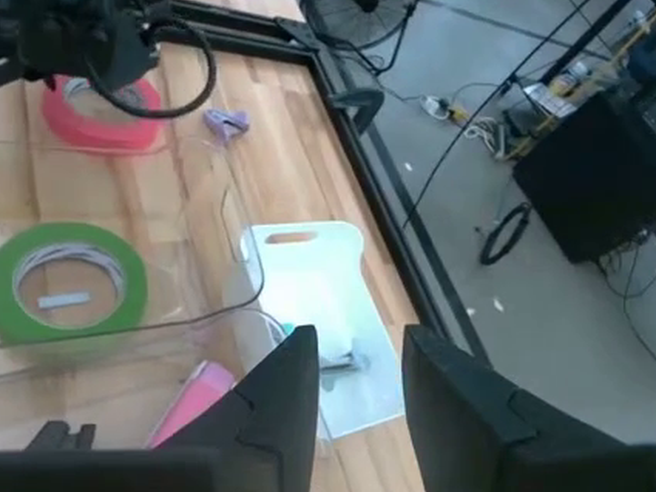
**Question:** Please tell me whether point (17, 434) or point (608, 60) is farther from the camera.
**Answer:** Point (608, 60).

**Question:** Taking depth into account, what's the distance between point (581, 238) and point (593, 434)? Roughly is fine.
**Answer:** About 2.8 meters.

**Question:** I'm trying to figure out if point (593, 434) or point (593, 394) is closer to the camera. Which?
**Answer:** Point (593, 434).

**Question:** I'd like the distance from the camera to point (473, 96). Roughly is fine.
**Answer:** About 3.1 meters.

**Question:** Please determine how far apart point (17, 434) and point (608, 60) are. Roughly is fine.
**Answer:** About 3.5 meters.

